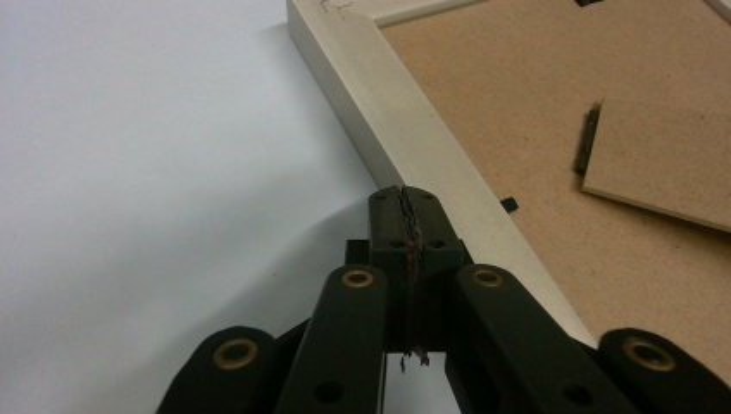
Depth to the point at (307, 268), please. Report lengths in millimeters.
152
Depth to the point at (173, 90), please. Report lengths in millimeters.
183
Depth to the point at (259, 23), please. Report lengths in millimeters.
208
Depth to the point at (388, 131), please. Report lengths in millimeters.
158
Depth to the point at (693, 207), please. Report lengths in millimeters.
162
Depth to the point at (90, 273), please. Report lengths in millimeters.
143
